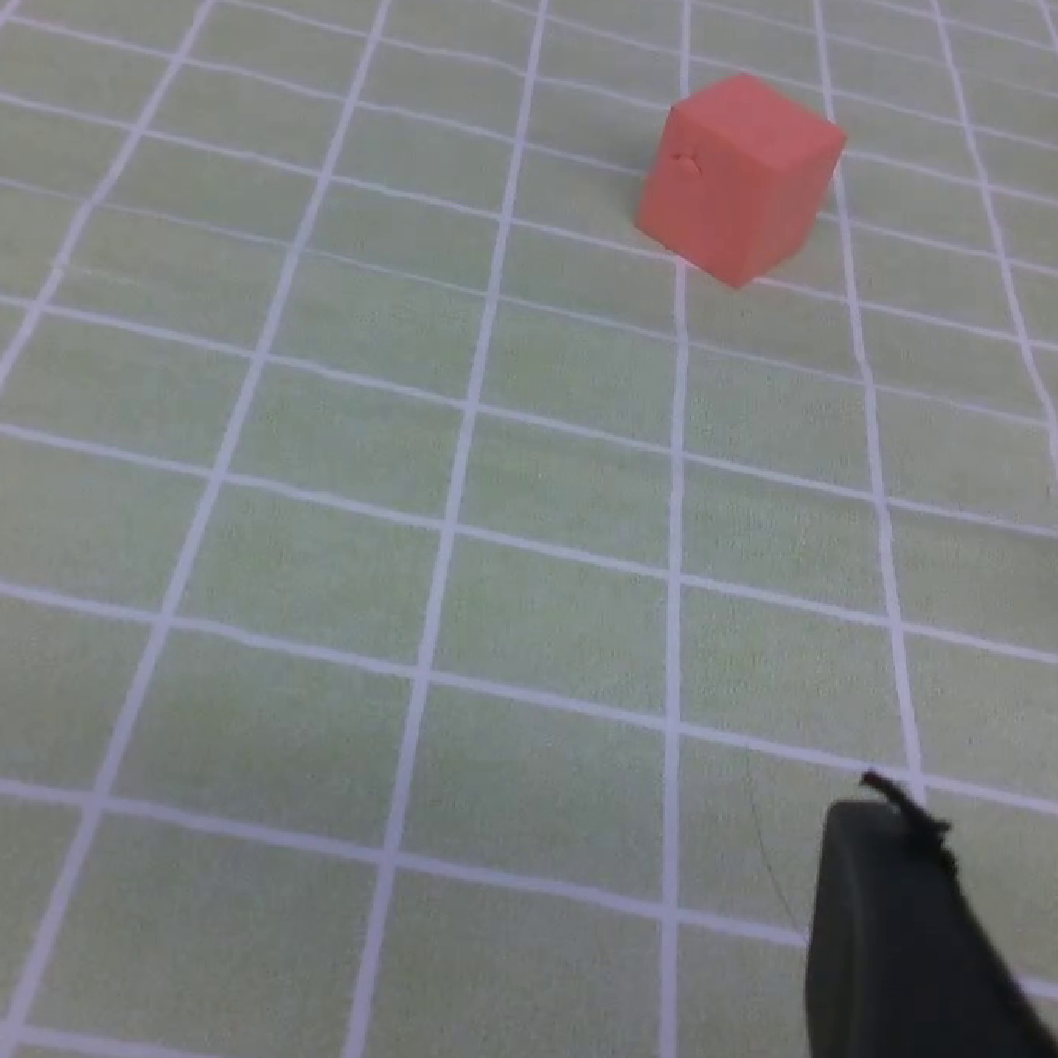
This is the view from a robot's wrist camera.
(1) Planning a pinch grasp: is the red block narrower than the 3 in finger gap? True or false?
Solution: true
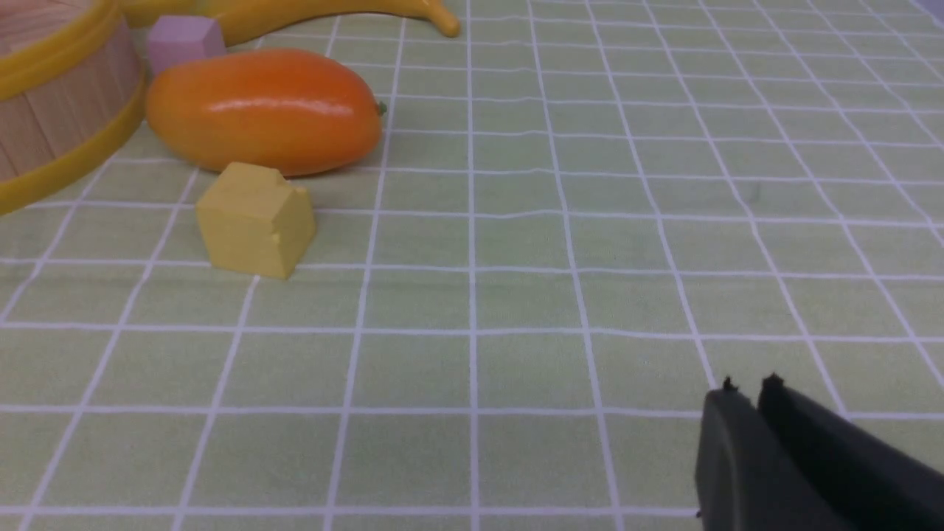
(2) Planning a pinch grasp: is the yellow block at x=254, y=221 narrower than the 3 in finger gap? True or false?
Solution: true
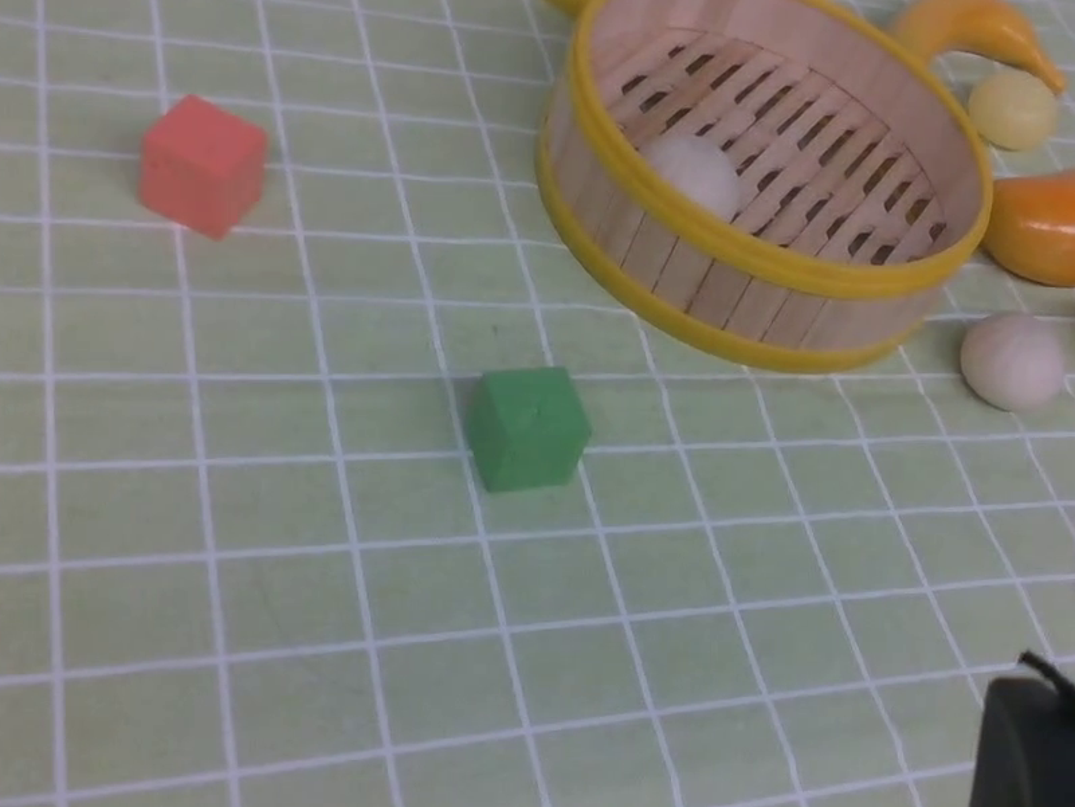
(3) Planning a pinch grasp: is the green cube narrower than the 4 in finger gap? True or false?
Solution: true
